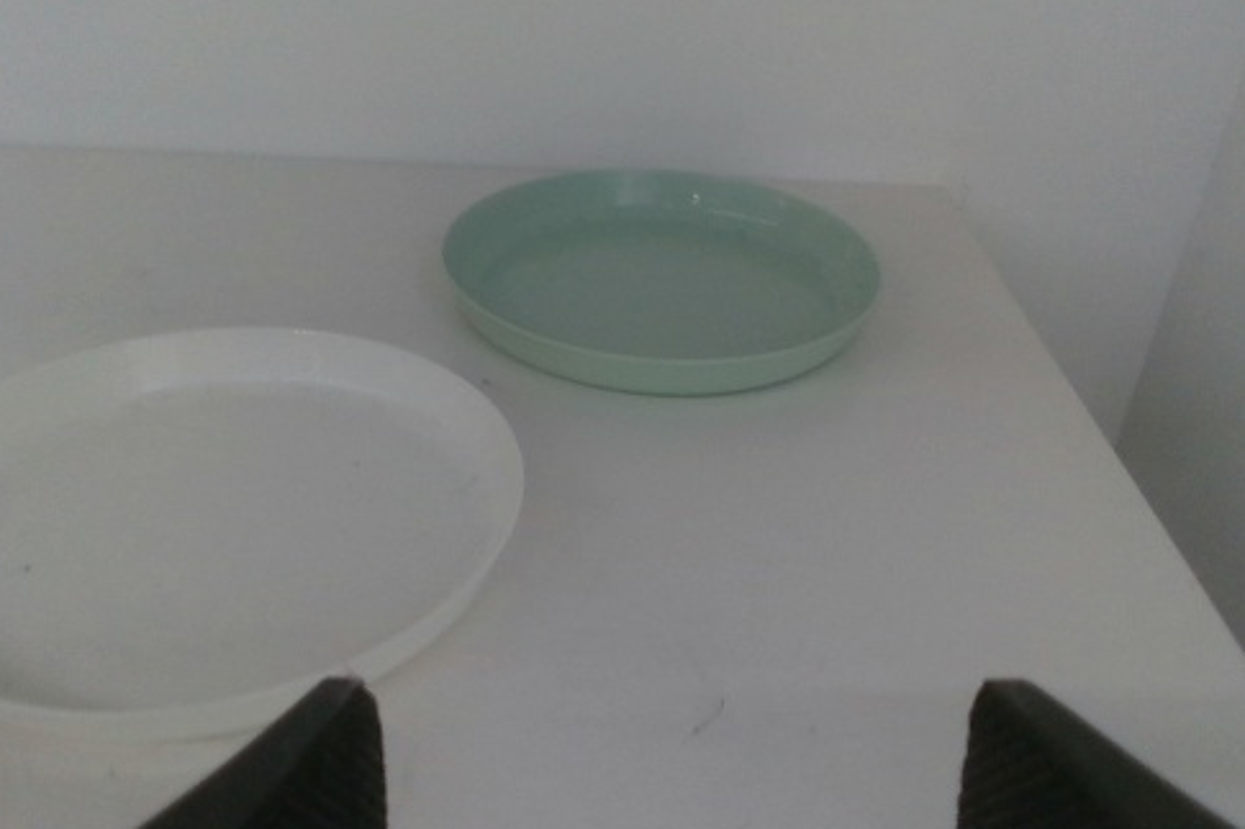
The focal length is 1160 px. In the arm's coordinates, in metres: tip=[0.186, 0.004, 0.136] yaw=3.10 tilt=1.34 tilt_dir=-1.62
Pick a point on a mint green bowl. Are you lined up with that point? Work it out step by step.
Mint green bowl: pixel (663, 273)
Spot straight below the gripper: below the image
Gap right in the image ~ 0.017 m
Gap up in the image ~ 0.410 m
Image right, in the arm's axes = (cos(yaw), sin(yaw)) = (cos(3.10), sin(3.10)) = (-0.999, 0.042)
Image up, in the arm's axes = (-sin(yaw), cos(yaw)) = (-0.042, -0.999)
Move = gap right * image right + gap up * image up = 0.017 * (-0.999, 0.042) + 0.410 * (-0.042, -0.999) = (-0.034, -0.409) m
New position = tip + move = (0.186, 0.004) + (-0.034, -0.409) = (0.152, -0.405) m
Length of the move = sqrt((-0.034)**2 + (-0.409)**2) = 0.410 m
Lined up (within 0.02 m)? 0.410 >= 0.02, so no
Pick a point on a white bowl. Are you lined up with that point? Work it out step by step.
White bowl: pixel (186, 527)
Spot straight below the gripper: below the image
Gap right in the image ~ -0.138 m
Gap up in the image ~ 0.208 m
Image right, in the arm's axes = (cos(yaw), sin(yaw)) = (cos(3.10), sin(3.10)) = (-0.999, 0.042)
Image up, in the arm's axes = (-sin(yaw), cos(yaw)) = (-0.042, -0.999)
Move = gap right * image right + gap up * image up = -0.138 * (-0.999, 0.042) + 0.208 * (-0.042, -0.999) = (0.129, -0.214) m
New position = tip + move = (0.186, 0.004) + (0.129, -0.214) = (0.315, -0.210) m
Length of the move = sqrt(0.129**2 + (-0.214)**2) = 0.250 m
Lined up (within 0.02 m)? 0.250 >= 0.02, so no
